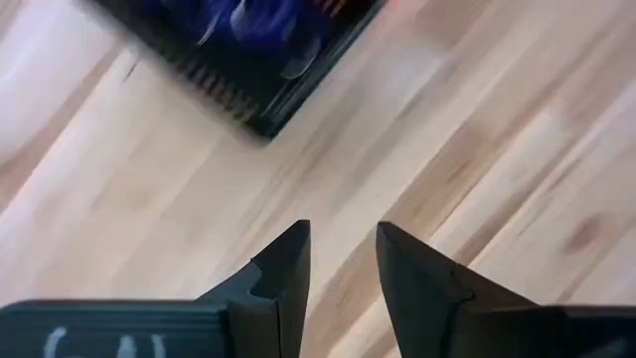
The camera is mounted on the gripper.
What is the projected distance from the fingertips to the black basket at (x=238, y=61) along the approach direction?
~5.3 in
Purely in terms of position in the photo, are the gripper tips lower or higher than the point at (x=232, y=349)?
higher
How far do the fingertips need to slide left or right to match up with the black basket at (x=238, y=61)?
2.6 in left
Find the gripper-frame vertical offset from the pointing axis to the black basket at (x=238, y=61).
2.3 in up
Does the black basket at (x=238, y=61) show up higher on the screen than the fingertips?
yes
